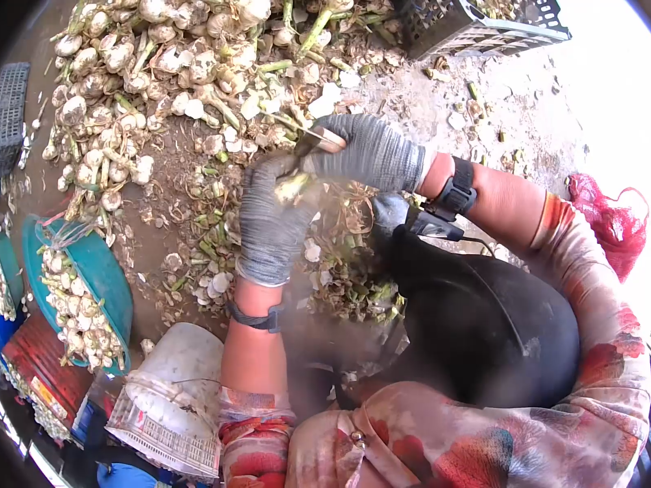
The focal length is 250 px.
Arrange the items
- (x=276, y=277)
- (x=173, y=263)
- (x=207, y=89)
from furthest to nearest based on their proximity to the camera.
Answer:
1. (x=173, y=263)
2. (x=207, y=89)
3. (x=276, y=277)

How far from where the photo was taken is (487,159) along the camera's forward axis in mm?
461

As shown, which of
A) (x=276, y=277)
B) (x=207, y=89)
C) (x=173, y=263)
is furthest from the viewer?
(x=173, y=263)

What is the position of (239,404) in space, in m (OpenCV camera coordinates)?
(-0.106, 0.194, 0.245)

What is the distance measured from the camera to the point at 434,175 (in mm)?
224

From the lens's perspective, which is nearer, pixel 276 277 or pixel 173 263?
pixel 276 277

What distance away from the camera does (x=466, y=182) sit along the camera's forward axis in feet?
0.712

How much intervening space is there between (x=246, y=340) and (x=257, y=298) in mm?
57

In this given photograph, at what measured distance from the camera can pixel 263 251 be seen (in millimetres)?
251

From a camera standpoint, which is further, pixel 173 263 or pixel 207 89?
pixel 173 263

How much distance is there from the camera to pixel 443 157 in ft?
0.737

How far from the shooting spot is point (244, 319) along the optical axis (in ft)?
0.846

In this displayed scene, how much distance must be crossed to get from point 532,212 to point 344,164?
20.7cm

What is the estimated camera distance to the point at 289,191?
27.5 centimetres

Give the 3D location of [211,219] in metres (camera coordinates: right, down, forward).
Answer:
(-0.226, -0.049, 0.461)

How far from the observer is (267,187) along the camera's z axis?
247mm

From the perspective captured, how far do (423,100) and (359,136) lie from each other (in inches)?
11.97

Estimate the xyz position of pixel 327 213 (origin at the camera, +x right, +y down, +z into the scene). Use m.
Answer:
(0.004, -0.054, 0.440)

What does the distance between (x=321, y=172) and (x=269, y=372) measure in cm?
24.4

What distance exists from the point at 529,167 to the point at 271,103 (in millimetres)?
628

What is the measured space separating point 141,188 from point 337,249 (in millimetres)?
473

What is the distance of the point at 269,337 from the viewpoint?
10.79 inches
